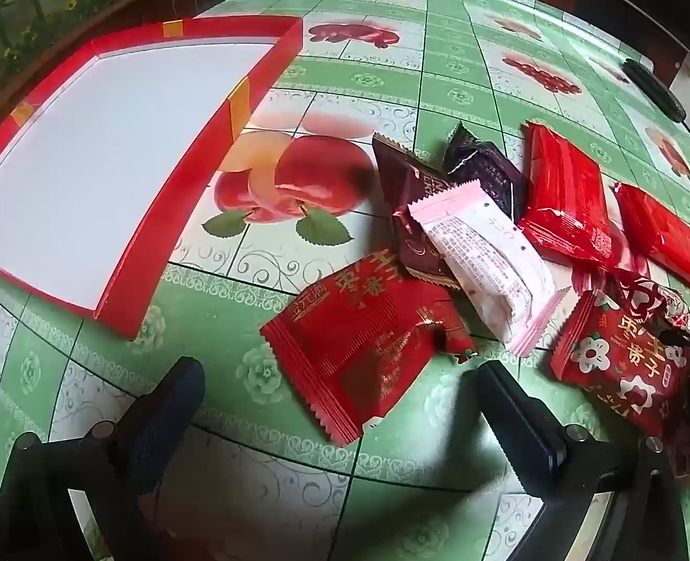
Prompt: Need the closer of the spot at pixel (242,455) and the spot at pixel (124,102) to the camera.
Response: The spot at pixel (242,455)

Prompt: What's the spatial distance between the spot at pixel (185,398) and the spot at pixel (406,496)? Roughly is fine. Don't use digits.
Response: Eighty-four millimetres

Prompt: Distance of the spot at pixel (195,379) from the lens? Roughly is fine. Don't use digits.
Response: One hundred one millimetres

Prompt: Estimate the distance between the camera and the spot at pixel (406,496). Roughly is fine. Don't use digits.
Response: Ninety-seven millimetres

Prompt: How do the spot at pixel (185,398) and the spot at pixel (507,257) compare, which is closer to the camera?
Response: The spot at pixel (185,398)

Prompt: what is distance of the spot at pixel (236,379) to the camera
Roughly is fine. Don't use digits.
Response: One hundred thirteen millimetres

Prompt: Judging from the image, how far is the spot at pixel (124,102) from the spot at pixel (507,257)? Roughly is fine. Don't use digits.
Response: Two hundred sixty-five millimetres

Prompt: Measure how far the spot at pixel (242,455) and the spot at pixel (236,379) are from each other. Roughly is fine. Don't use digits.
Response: Twenty-nine millimetres

